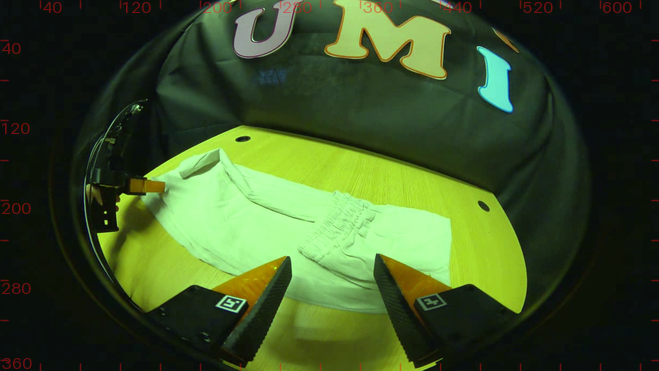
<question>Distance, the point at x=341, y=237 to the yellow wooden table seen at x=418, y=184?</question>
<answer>~34.7 centimeters</answer>
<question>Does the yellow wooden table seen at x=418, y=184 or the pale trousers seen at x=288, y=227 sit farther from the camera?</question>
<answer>the yellow wooden table</answer>
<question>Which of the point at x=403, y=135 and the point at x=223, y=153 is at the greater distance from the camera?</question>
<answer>the point at x=403, y=135</answer>
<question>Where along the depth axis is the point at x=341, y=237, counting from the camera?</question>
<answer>~23.0 centimeters</answer>
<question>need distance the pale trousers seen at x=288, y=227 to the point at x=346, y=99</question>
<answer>~44.1 centimeters</answer>
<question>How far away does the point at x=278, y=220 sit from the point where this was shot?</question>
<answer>~28.0 centimeters</answer>
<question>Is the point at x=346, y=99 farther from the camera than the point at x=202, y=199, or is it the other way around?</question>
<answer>the point at x=346, y=99</answer>
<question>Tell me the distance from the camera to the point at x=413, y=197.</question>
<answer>~40.6 centimeters</answer>
